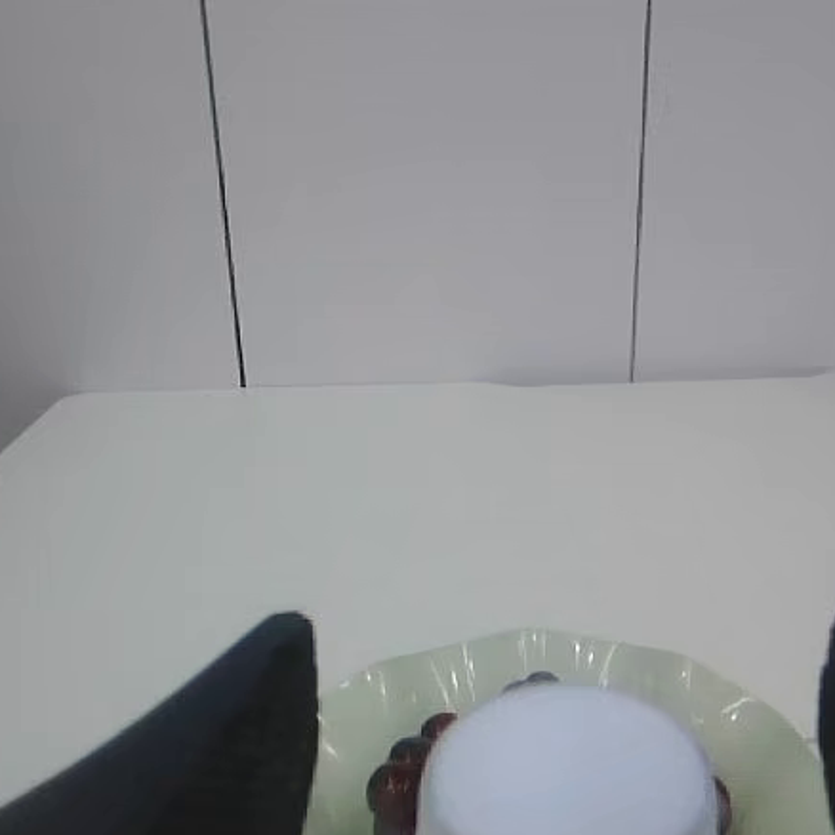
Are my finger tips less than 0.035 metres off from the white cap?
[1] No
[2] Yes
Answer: [2]
